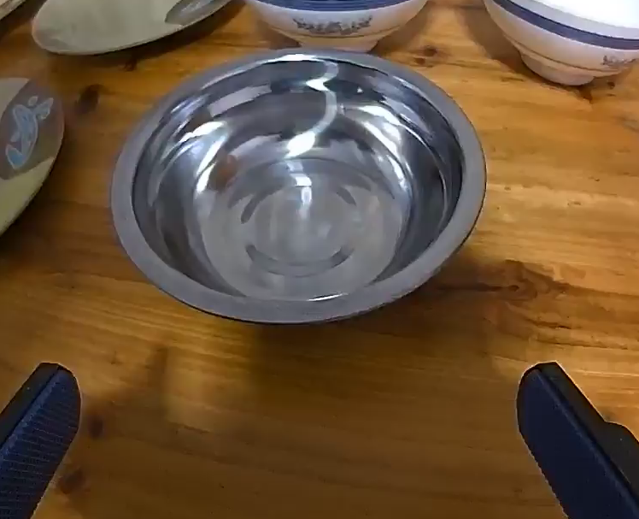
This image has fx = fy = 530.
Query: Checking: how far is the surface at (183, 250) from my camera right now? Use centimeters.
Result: 17.5 cm.
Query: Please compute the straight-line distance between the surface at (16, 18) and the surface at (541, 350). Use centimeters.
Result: 42.1 cm.
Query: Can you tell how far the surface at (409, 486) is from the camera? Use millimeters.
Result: 148 mm.
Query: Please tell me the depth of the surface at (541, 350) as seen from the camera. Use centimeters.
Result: 17.0 cm.
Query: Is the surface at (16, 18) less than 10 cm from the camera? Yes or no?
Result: No.
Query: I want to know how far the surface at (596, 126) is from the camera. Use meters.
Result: 0.232 m.
